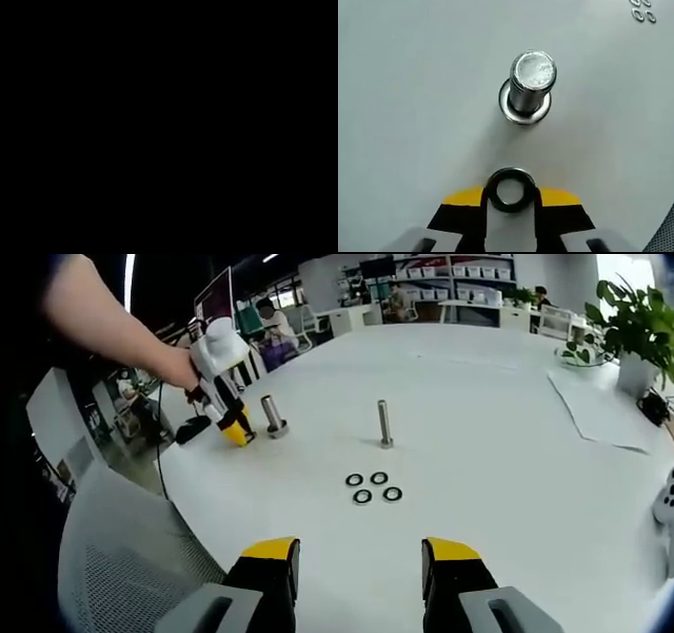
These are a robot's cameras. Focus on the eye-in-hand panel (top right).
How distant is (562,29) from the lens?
13.9cm

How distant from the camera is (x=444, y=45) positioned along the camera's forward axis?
140mm

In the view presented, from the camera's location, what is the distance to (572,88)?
13.5cm

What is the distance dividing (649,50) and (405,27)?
0.27m

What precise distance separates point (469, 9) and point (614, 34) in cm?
14.7

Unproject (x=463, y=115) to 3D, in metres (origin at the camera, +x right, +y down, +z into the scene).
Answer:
(-0.033, -0.008, 0.135)

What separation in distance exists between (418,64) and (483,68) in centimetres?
6.1

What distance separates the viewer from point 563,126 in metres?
0.13

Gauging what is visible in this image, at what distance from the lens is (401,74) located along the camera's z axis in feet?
0.46

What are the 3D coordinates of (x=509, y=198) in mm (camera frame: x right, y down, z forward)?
(3, 56, 131)

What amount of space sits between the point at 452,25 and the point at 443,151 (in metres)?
0.11

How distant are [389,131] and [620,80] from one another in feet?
0.70

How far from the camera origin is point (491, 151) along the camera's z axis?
0.13 m

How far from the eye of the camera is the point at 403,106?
137 mm

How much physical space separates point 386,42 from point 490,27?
0.373 ft

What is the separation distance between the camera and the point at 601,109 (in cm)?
13.3

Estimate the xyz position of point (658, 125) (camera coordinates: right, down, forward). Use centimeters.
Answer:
(15.2, 0.4, 13.0)

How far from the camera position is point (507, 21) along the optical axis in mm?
141
